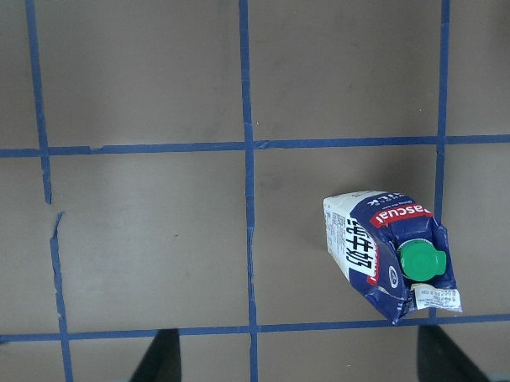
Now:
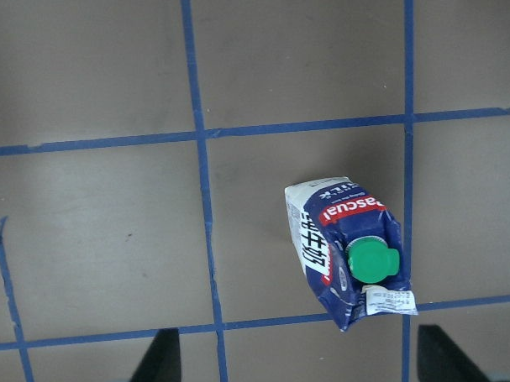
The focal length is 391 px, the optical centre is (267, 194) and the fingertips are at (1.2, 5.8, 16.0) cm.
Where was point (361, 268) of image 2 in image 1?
[412, 267]
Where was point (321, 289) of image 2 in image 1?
[367, 288]
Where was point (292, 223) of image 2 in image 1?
[333, 230]
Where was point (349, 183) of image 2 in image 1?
[394, 193]
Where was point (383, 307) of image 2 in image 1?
[432, 303]
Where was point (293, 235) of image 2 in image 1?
[333, 242]
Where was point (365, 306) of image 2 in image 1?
[414, 301]
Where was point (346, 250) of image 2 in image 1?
[398, 250]
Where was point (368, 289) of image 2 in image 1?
[416, 287]
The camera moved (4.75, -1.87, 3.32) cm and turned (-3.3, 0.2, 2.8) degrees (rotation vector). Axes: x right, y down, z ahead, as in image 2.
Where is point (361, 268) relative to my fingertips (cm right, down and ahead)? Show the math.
Same point in image 1: (412, 267)
Lens distortion: small
Without the rotation = (412, 267) rotated by (3.3, -0.2, -2.8) degrees = (412, 237)
Shift in x = 412 - 361 = 51 px
Pixels from centre = 412 - 267 = 145 px
Depth = (focal length × move right - pixels from centre × move ahead) / shift = (391 × 4.75 - 145 × 3.32) / 51 = (1857.25 - 481.4) / 51 = 1375.85 / 51 = 27.0 cm
Right of the camera = (x - centre x) × depth / focal length = (361 - 267) × 27.0 / 391 = 6.5 cm
Down from the camera = (y - centre y) × depth / focal length = (268 - 194) × 27.0 / 391 = 5.1 cm
From the fingertips = (right, down, depth) - fingertips = (6.5, 5.1, 27.0) - (1.2, 5.8, 16.0) = (5.3, -0.7, 11.0) cm
Between the fingers? no
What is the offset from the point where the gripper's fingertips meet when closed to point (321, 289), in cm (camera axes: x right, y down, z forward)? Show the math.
Same point in image 1: (367, 288)
Lens distortion: small
Without the rotation = (367, 288) rotated by (3.3, -0.2, -2.8) degrees = (368, 260)
Shift in x = 368 - 321 = 47 px
Pixels from centre = 368 - 267 = 101 px
Depth = (focal length × move right - pixels from centre × move ahead) / shift = (391 × 4.75 - 101 × 3.32) / 47 = (1857.25 - 335.32) / 47 = 1521.93 / 47 = 32.4 cm
Right of the camera = (x - centre x) × depth / focal length = (321 - 267) × 32.4 / 391 = 4.5 cm
Down from the camera = (y - centre y) × depth / focal length = (289 - 194) × 32.4 / 391 = 7.9 cm
From the fingertips = (right, down, depth) - fingertips = (4.5, 7.9, 32.4) - (1.2, 5.8, 16.0) = (3.3, 2.1, 16.4) cm
Between the fingers? no
